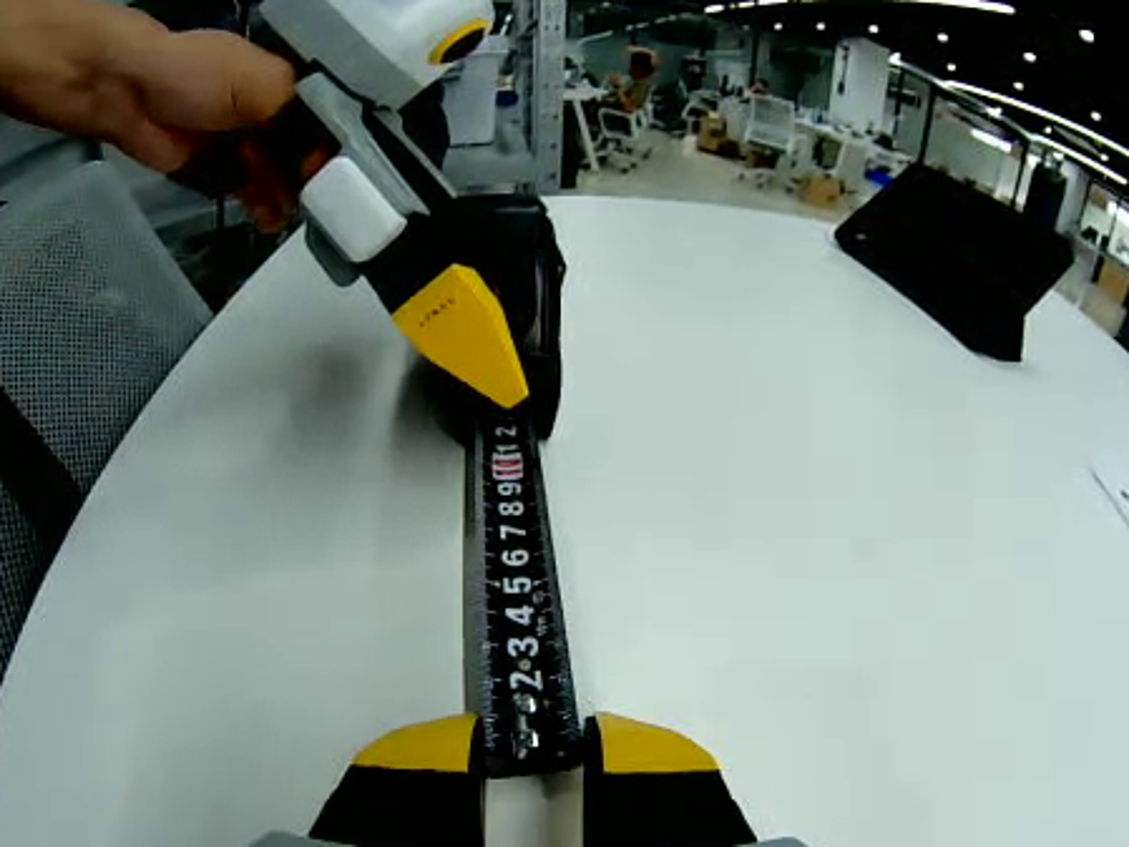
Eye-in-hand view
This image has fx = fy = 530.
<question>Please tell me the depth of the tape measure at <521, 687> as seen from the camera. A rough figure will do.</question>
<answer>11 centimetres</answer>
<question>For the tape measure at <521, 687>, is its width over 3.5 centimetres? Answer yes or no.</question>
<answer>no</answer>
